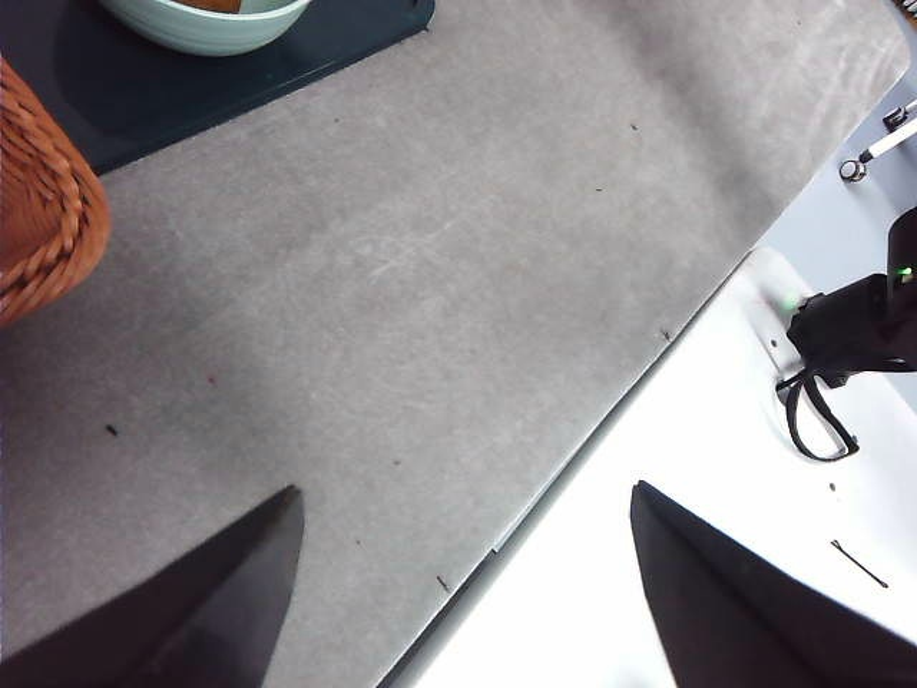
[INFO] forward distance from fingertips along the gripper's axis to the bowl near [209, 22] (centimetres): 20
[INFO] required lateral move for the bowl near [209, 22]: left
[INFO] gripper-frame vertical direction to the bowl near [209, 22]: up
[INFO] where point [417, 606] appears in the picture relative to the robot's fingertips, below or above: below
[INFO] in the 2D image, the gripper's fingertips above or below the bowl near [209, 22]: below
